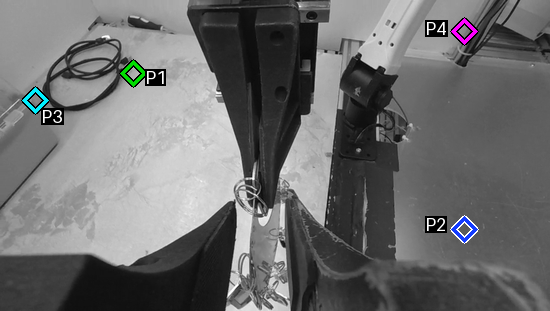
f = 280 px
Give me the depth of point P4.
26.4 inches.
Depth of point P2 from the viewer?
17.8 inches.
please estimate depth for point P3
24.5 inches.
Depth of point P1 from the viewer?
26.6 inches.
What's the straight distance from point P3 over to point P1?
8.5 inches.
